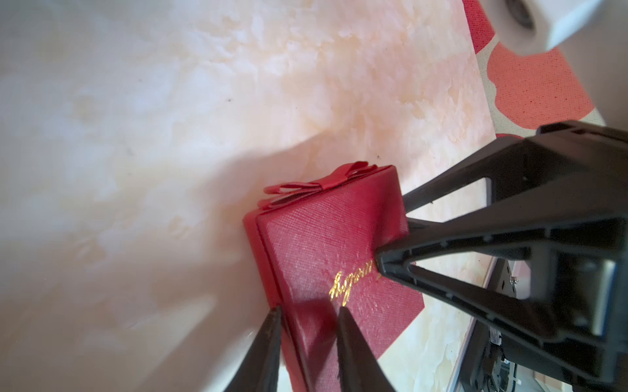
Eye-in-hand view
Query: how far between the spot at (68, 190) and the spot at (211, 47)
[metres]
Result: 0.083 metres
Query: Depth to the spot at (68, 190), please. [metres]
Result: 0.077 metres
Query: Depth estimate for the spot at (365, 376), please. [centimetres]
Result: 6.0 centimetres
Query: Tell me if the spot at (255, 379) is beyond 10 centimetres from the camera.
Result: nope
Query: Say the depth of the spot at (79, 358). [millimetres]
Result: 75 millimetres
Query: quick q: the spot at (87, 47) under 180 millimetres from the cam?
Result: yep
